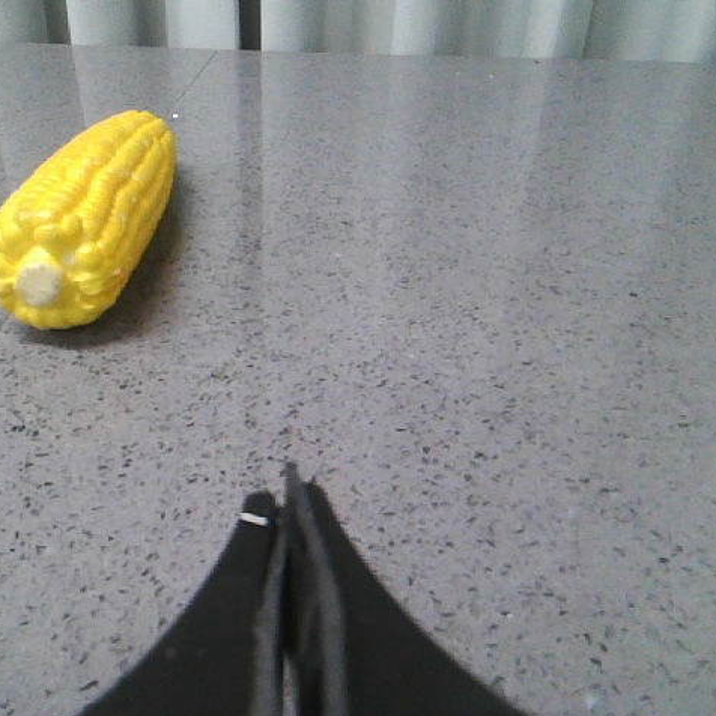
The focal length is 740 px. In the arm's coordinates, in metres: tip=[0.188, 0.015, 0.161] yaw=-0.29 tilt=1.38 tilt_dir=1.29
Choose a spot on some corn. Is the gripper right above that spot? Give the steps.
Corn: pixel (81, 218)
Spot straight below the gripper: below the picture
Gap right in the picture ≈ -0.067 m
Gap up in the picture ≈ 0.145 m
Picture right, in the arm's axes = (cos(yaw), sin(yaw)) = (cos(-0.29), sin(-0.29)) = (0.958, -0.286)
Picture up, in the arm's axes = (-sin(yaw), cos(yaw)) = (0.286, 0.958)
Move = gap right × picture right + gap up × picture up = -0.067 × (0.958, -0.286) + 0.145 × (0.286, 0.958) = (-0.023, 0.158) m
New position = tip + move = (0.188, 0.015) + (-0.023, 0.158) = (0.165, 0.173) m
Distance to move = √((-0.023)² + 0.158²) = 0.160 m
Lined up (within 0.02 m)? 0.160 ≥ 0.02, so no
